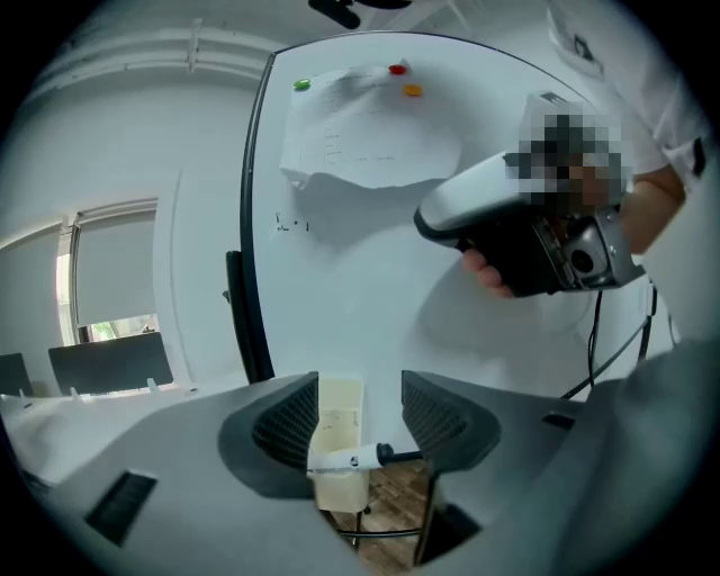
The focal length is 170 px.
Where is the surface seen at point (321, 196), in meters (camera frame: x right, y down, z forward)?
(-0.045, -0.106, 0.177)

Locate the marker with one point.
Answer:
[350,459]

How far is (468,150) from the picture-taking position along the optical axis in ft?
0.523

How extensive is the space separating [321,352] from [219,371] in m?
0.801

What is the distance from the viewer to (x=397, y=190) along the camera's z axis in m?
0.170

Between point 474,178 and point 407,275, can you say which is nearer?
point 474,178

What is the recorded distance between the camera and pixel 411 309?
6.93 inches

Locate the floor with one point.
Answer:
(389, 486)

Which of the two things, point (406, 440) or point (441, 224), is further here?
point (406, 440)

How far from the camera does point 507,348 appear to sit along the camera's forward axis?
0.166 metres

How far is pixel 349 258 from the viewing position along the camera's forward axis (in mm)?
179

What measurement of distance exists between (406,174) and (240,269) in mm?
216

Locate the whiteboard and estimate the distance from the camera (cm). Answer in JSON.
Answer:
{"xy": [360, 281], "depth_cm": 17.9}

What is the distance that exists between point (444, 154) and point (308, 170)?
148 mm

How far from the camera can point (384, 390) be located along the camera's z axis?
184mm

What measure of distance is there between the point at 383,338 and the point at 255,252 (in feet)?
0.598

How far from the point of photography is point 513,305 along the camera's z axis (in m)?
0.163

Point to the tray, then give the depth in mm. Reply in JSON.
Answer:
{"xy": [339, 406], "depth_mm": 155}

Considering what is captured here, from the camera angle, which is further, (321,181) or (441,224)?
(321,181)

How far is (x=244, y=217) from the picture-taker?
0.611ft

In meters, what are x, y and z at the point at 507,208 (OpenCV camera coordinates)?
(0.075, -0.041, 0.066)
